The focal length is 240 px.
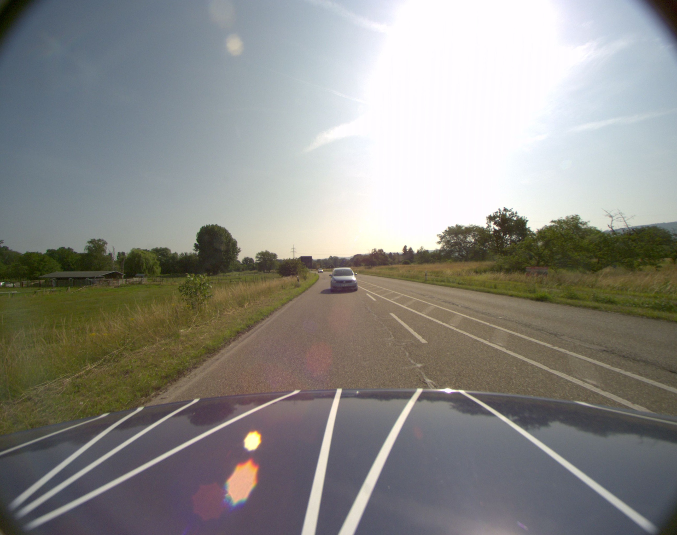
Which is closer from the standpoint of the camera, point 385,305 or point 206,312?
point 206,312

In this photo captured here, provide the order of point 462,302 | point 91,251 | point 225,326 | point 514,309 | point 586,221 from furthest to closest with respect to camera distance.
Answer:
point 91,251
point 586,221
point 462,302
point 514,309
point 225,326

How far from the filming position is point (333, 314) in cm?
856

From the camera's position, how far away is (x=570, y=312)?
7.51 meters

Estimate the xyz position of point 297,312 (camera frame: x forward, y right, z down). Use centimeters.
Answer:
(921, -166, 164)

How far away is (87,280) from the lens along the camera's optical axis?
5618 cm

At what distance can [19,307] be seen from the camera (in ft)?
83.2

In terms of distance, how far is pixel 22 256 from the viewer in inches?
3078

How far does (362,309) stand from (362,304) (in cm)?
127

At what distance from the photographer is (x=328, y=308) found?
385 inches

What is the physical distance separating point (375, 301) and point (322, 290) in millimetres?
7539

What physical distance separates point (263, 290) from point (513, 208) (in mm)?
40670

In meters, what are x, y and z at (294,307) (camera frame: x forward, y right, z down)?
(10.53, -1.99, 1.66)

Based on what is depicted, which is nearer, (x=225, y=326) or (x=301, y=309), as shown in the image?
(x=225, y=326)

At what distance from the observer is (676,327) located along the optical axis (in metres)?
5.46

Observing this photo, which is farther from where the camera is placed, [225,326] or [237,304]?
[237,304]

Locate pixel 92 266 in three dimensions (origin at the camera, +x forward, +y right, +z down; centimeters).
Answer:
(7260, -7570, -111)

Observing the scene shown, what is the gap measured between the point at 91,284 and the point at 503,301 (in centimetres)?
8061

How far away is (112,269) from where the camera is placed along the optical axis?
75950 millimetres

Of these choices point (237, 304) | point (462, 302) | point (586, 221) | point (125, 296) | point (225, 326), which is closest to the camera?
point (225, 326)

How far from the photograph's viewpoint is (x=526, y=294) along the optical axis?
11.8 metres

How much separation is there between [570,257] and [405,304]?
60.3ft

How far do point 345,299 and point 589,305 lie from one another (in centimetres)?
957
